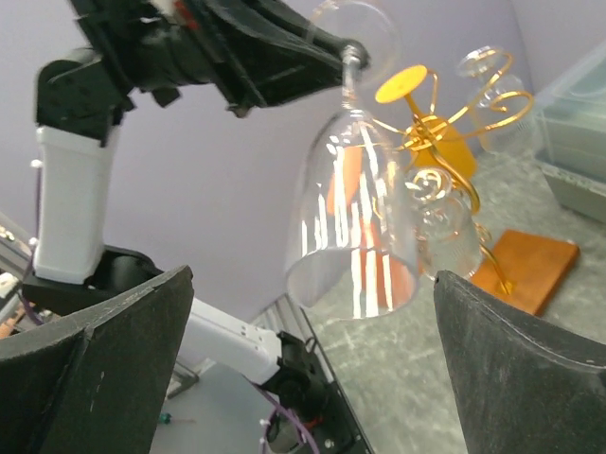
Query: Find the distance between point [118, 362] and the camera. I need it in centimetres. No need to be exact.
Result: Its depth is about 10 centimetres.
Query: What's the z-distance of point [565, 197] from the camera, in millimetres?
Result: Approximately 632 millimetres.
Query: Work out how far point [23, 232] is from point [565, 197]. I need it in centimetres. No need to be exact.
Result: I'd say 93 centimetres.
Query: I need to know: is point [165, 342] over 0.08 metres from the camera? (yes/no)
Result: Yes
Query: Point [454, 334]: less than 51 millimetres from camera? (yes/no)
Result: No
